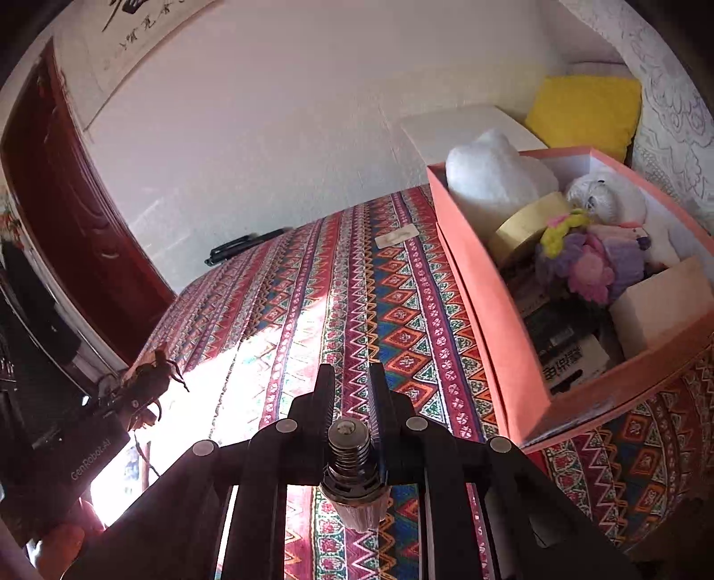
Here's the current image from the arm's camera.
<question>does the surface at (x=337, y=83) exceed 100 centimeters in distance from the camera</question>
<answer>No.</answer>
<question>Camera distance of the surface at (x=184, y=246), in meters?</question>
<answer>About 0.87 meters from the camera.</answer>
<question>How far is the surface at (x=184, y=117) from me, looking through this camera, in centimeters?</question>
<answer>That's 59 centimeters.</answer>
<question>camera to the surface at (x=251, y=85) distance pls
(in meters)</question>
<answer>The depth is 0.56 meters.</answer>
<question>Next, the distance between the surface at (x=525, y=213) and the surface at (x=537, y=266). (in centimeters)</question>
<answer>Estimated: 5 centimeters.</answer>
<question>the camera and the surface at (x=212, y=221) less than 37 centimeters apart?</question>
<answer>No.</answer>
